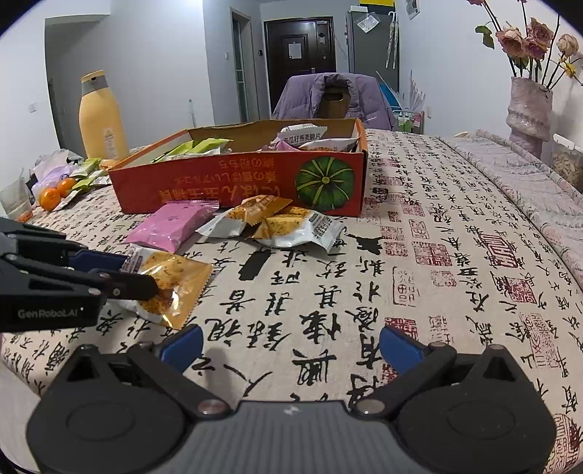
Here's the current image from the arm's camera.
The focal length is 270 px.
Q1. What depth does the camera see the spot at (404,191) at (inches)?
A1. 12.7in

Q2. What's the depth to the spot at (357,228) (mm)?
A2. 256mm

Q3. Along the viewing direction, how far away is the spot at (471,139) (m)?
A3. 0.592m

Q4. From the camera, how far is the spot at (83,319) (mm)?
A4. 96mm

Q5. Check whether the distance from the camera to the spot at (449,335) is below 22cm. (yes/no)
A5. Yes

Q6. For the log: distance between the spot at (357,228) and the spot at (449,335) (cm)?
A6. 13.8cm

